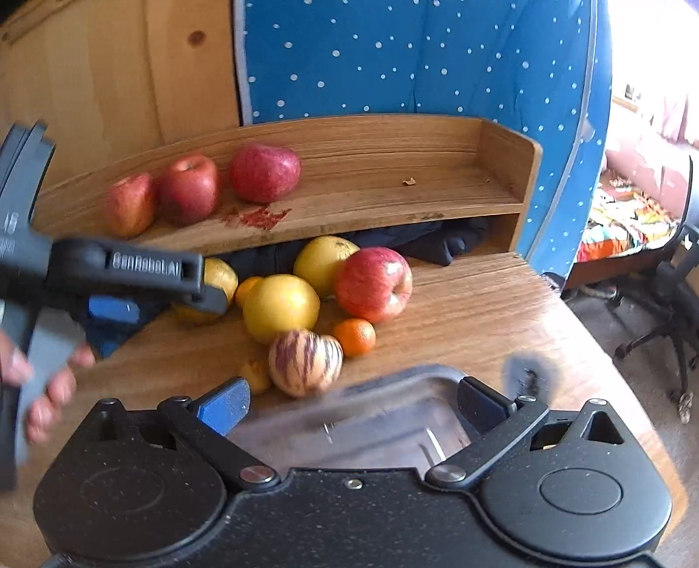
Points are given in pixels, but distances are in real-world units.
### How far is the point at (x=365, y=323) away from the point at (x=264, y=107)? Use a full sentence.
Between the point at (x=365, y=323) and the point at (x=264, y=107), the distance is 25.0 centimeters.

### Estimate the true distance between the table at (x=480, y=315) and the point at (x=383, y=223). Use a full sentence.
The table at (x=480, y=315) and the point at (x=383, y=223) sit about 12.6 centimeters from each other.

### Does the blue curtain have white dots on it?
Yes, it has white dots.

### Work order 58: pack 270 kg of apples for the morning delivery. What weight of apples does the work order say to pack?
The work order says to pack 270 kg of apples.

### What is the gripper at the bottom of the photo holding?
It isn't holding anything; its jaws are open and empty.

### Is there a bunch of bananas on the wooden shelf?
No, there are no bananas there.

